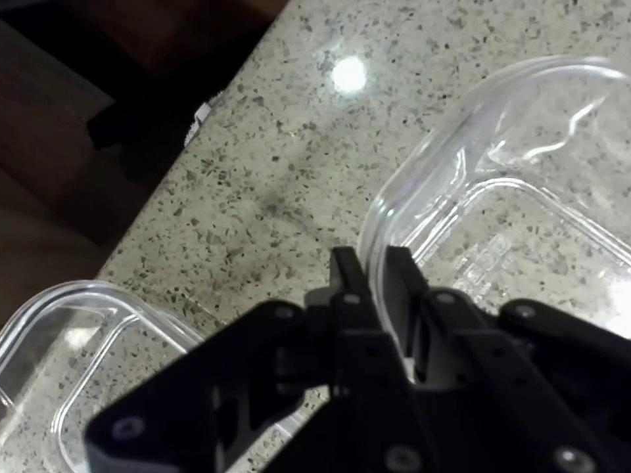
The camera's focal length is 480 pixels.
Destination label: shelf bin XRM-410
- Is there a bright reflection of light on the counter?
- Yes, near the top.
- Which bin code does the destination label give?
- XRM-410
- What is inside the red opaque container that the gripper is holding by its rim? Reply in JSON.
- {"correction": "The container held by the gripper is clear and see-through, not red and opaque.", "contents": "nothing visible"}
- Camera-to-pixel (321,110) range, in cm? Return JSON.
- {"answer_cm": 26.1}
- Say the depth of pixel (2,184). Use cm. Return JSON.
- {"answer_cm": 107.3}
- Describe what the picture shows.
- A black gripper grasps the rim of a clear container above a pale speckled counter, with another clear container at the lower left.
- Camera-to-counter @ (258,198) range, in cm? Return JSON.
- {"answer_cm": 25.9}
